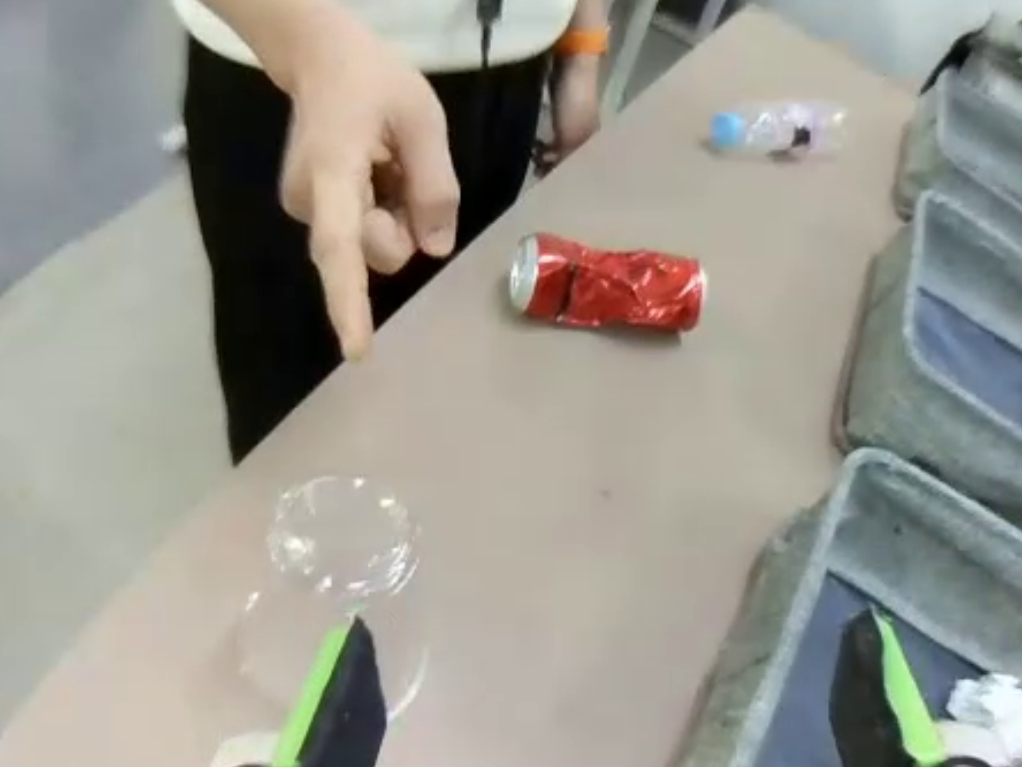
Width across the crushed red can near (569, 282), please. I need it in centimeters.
4.9
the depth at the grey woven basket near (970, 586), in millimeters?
473
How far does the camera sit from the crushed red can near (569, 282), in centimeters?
52.8
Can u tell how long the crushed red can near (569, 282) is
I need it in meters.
0.128
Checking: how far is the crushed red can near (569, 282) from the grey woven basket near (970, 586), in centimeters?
31.9
